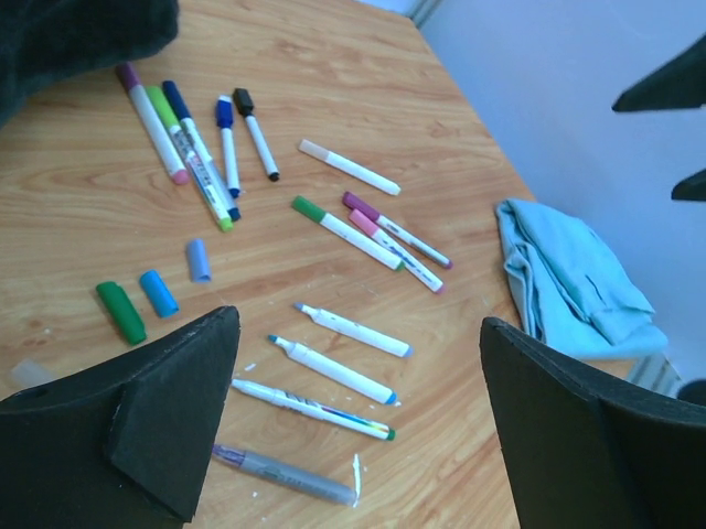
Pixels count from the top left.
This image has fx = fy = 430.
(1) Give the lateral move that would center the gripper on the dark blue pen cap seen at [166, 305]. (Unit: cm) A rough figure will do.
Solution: left: 12
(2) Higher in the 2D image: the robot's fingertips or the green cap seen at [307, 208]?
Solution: The green cap seen at [307, 208]
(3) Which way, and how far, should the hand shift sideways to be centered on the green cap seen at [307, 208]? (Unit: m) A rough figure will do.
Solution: left: 0.05
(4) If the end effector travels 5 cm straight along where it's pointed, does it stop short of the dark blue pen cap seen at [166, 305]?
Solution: Yes
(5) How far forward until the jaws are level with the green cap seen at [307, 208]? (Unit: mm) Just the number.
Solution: 209
